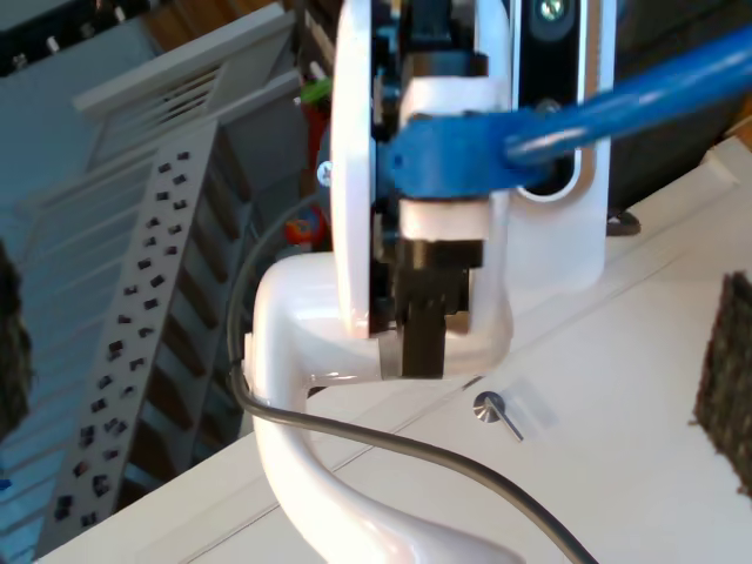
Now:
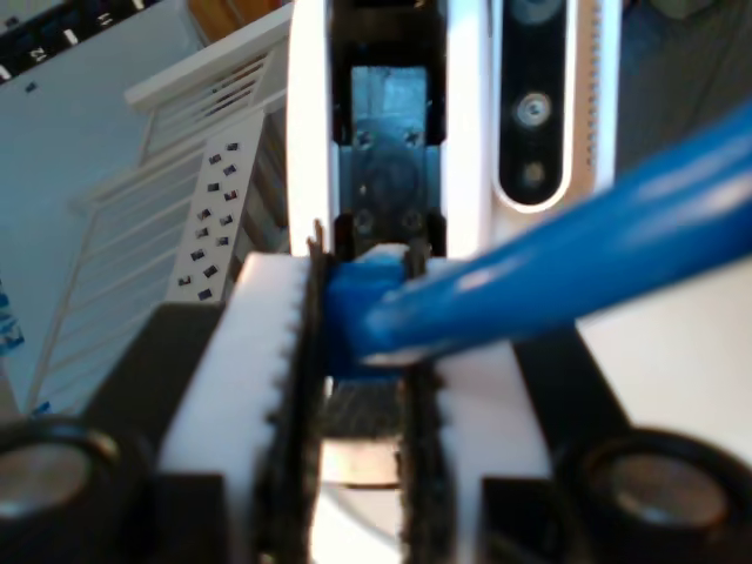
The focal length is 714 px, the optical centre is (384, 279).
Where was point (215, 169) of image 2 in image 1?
[165, 178]
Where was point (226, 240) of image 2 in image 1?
[174, 249]
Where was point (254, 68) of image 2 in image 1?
[207, 79]
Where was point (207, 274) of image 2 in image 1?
[154, 284]
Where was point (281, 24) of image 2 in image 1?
[238, 36]
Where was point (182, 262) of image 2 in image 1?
[128, 271]
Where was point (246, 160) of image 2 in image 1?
[196, 170]
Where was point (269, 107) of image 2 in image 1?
[222, 118]
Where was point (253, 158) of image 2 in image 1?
[204, 167]
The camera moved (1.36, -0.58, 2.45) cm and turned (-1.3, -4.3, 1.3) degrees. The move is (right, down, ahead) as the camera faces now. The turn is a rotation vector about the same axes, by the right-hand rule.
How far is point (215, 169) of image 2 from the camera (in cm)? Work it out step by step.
Same point in image 1: (165, 178)
Lens distortion: small
Corrected for the turn = (165, 178) rotated by (1.3, 4.3, -1.3) degrees = (219, 168)
Disparity in x = 219 - 215 = 4 px, too small to triangulate
Depth by eye ~ 273.3 cm
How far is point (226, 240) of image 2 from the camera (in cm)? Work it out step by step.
Same point in image 1: (174, 249)
Lens distortion: small
Corrected for the turn = (174, 249) rotated by (1.3, 4.3, -1.3) degrees = (230, 238)
Disparity in x = 230 - 226 = 4 px, too small to triangulate
Depth by eye ~ 265.5 cm
